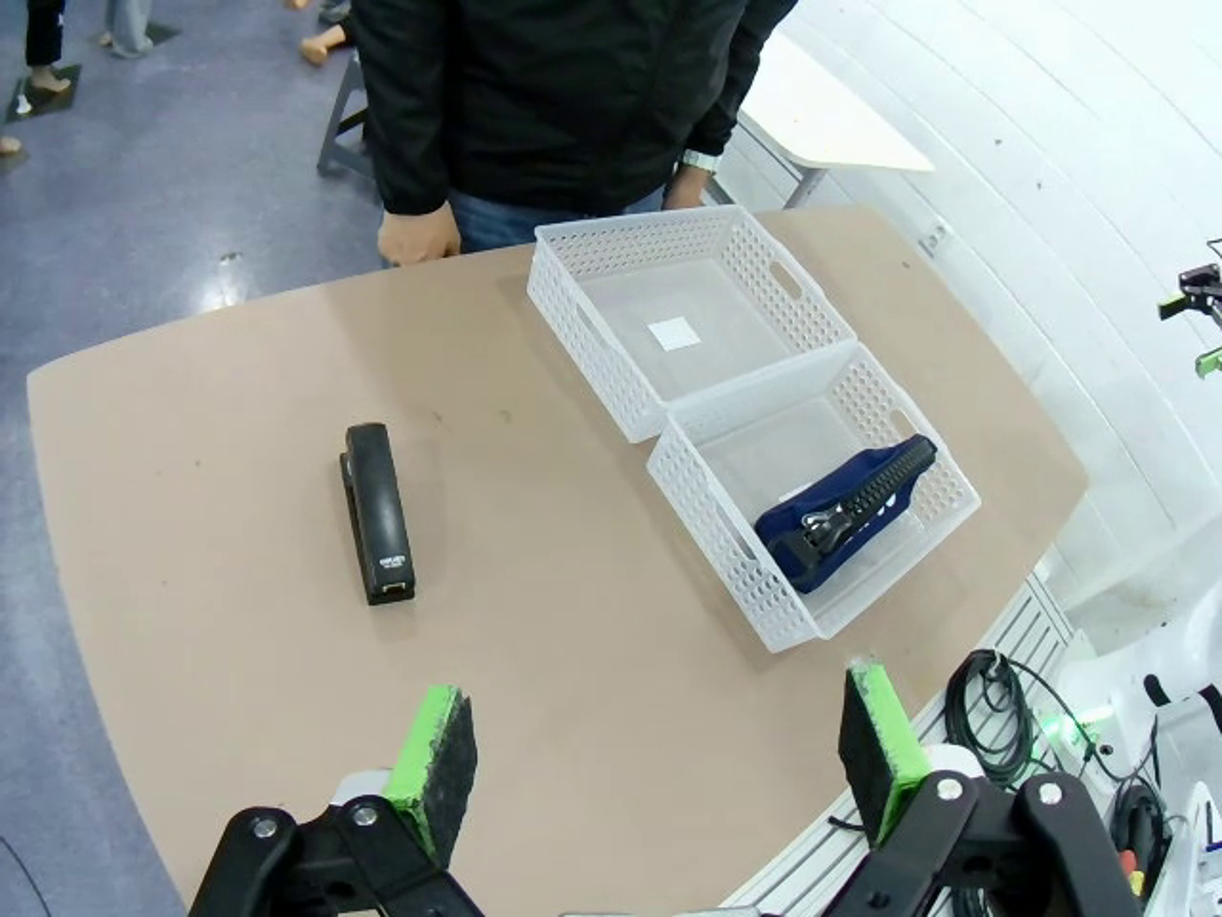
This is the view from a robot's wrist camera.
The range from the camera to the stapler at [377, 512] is 16.5 inches.
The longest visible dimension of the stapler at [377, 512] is 4.7 inches.
